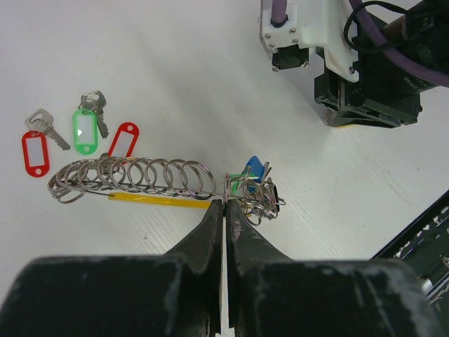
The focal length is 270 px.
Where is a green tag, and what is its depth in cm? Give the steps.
Position in the image: (85, 119)
Edge pixels: (84, 108), (86, 153)
Size in pixels = √((86 − 84)² + (153 − 108)²) = 45 px
Physical size ≈ 4.8 cm
Distance = focal length × physical size ÷ size in pixels = 270 × 4.8 ÷ 45 = 28.8 cm
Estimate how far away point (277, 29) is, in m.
0.160
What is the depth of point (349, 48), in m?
0.190
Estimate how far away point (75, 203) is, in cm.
28.1
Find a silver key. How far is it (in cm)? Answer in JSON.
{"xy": [39, 122], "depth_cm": 28.3}
